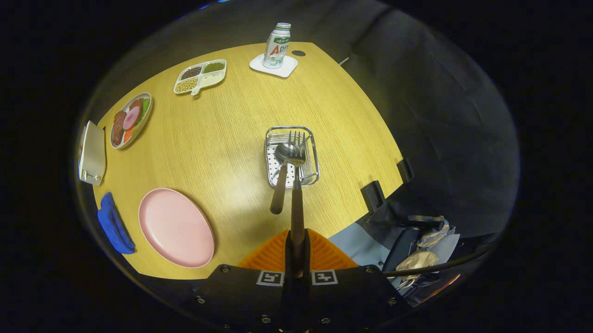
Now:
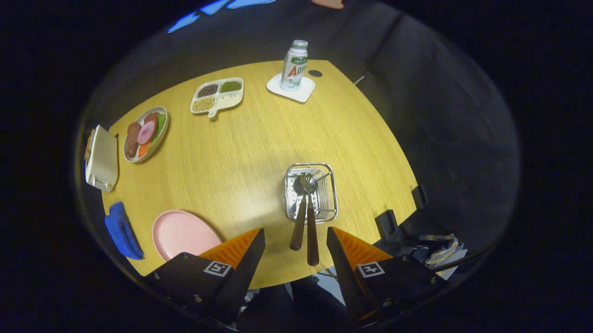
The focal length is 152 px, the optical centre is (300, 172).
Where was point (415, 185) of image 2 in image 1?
[400, 158]
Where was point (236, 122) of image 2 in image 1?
[219, 98]
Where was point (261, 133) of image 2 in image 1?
[242, 106]
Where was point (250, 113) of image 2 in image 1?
[232, 89]
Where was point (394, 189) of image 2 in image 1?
[379, 161]
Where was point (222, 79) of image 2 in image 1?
[205, 62]
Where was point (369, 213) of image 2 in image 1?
[354, 183]
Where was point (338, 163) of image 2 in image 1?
[321, 133]
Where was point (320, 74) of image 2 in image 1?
[304, 54]
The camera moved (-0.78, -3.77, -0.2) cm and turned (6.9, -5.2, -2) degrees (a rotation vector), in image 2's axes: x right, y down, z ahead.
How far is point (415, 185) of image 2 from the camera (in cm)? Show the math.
Match in image 1: (400, 158)
Lens distortion: too large to triangulate
Depth by eye: about 40.0 cm
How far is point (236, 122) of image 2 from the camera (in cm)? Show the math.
Match in image 1: (219, 98)
Lens distortion: too large to triangulate
Depth by eye: about 34.2 cm
